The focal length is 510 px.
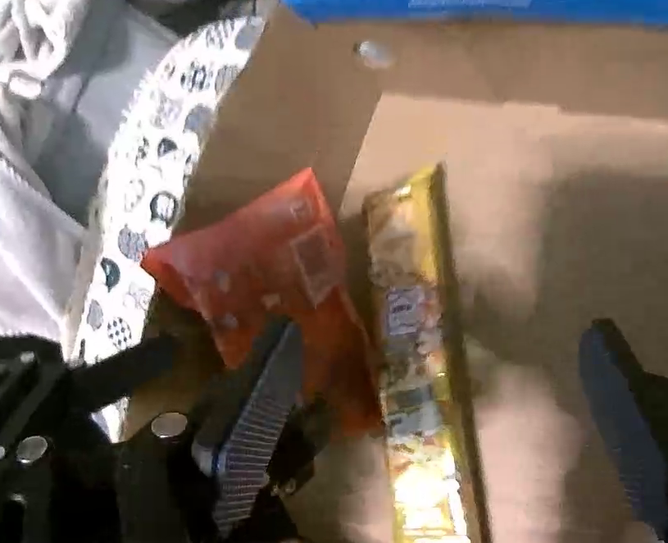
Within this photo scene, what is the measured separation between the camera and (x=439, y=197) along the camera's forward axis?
0.940 feet

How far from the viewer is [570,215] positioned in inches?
9.41

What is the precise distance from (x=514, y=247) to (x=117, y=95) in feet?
1.402

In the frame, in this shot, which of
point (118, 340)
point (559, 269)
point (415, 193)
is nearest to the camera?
point (559, 269)

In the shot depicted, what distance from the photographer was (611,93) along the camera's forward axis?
0.694 feet

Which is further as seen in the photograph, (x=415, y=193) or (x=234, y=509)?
(x=415, y=193)

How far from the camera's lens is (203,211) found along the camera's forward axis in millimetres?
249

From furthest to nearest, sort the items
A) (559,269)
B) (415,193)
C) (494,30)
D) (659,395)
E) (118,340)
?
(118,340), (415,193), (559,269), (494,30), (659,395)

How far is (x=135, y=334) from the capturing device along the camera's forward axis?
1.463 feet

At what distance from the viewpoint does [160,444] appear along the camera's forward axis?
82mm

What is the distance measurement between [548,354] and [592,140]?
11.7cm

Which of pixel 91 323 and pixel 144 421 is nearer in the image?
pixel 144 421

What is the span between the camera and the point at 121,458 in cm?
7.8

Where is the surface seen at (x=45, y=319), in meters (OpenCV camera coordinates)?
(-0.302, 0.059, 0.464)

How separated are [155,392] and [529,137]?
0.245 meters

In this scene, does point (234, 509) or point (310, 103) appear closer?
point (234, 509)

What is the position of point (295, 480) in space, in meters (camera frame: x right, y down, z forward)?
(-0.013, 0.061, 0.139)

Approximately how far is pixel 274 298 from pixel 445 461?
0.354 feet

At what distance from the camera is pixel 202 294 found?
220mm

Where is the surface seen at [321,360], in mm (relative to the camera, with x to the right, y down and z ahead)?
(-7, 42, 237)

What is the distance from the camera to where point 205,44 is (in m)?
0.460

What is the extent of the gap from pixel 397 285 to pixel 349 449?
10.7 cm

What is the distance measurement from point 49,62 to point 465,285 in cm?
43.2
